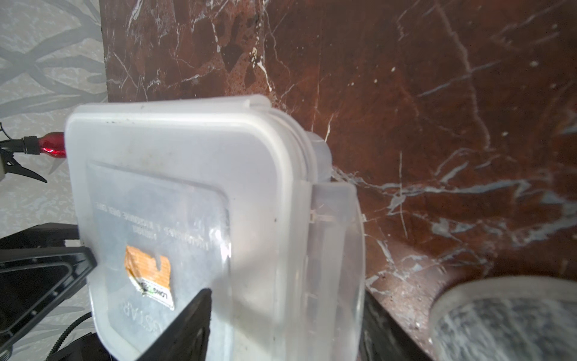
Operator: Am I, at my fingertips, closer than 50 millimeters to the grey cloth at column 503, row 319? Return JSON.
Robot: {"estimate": false}
